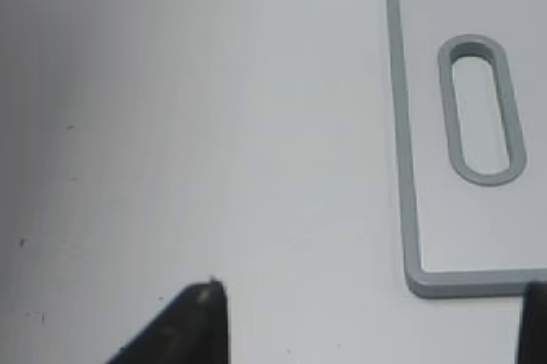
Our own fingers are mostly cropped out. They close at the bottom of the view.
The straight-line distance between the gripper tips and the board at [482, 238] is 28 centimetres.
